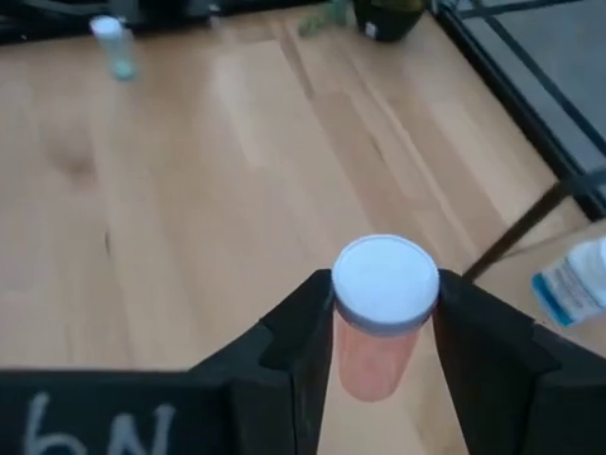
The point at x=303, y=39 and the pinkish bottle seen at x=375, y=339: distance in m?
=> About 0.526 meters.
The point at x=227, y=143 and the point at x=186, y=51: distance in m?
=> About 0.156 meters.
The point at x=371, y=183 and the point at x=325, y=420: distance in m?
=> About 0.237 meters.
